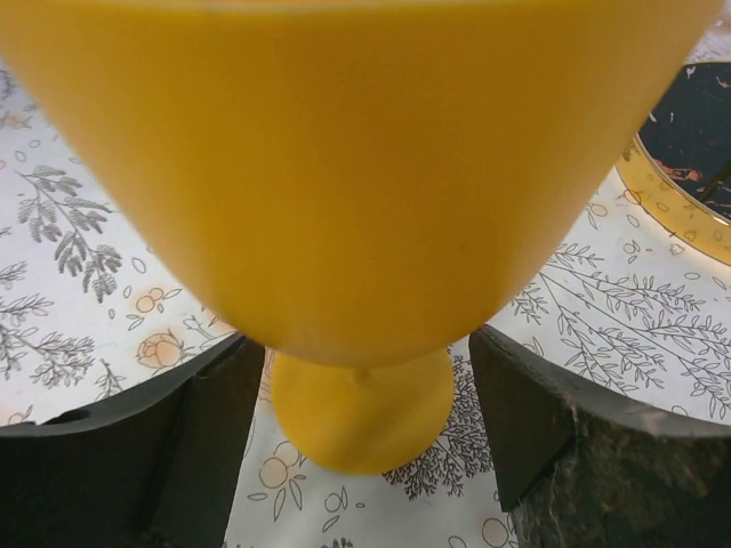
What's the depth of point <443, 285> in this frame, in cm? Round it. about 7 centimeters
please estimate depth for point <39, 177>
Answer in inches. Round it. about 10 inches
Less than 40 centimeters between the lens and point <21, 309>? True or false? true
